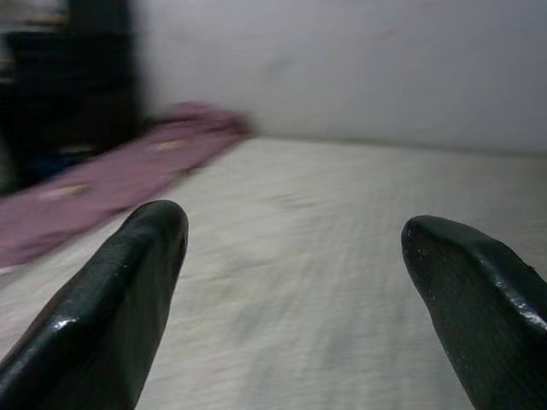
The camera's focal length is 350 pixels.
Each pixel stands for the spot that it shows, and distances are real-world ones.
Q1. What's the as-the-crow-flies distance from the spot at pixel x=155, y=239 to the spot at pixel x=114, y=245?
A1. Around 0.9cm.

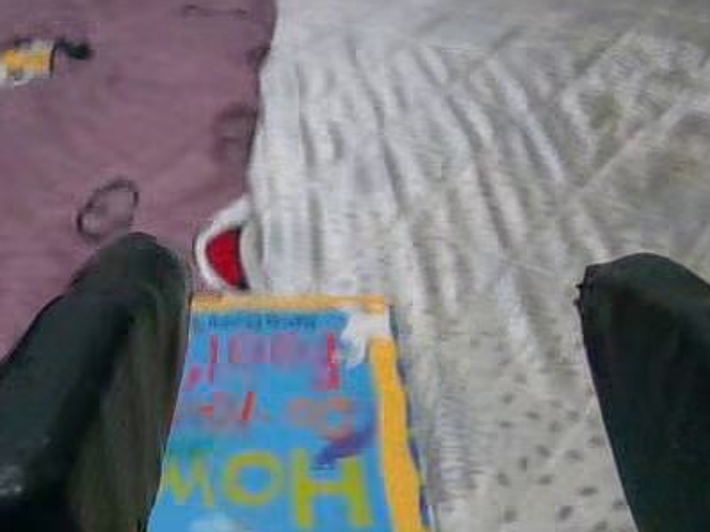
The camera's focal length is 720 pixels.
Q2. What's the as-the-crow-flies distance from the book near x=274, y=447 to the spot at pixel x=360, y=356?
A2. Around 7.9cm.

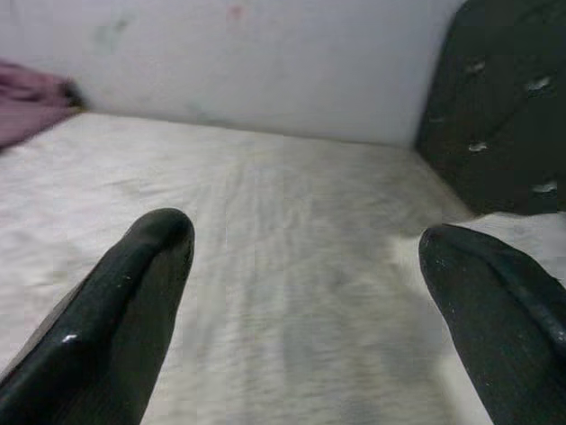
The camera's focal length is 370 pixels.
Q3. What's the as-the-crow-flies distance from the spot at pixel x=37, y=258 to the spot at pixel x=510, y=408?
A3. Around 72.7cm.

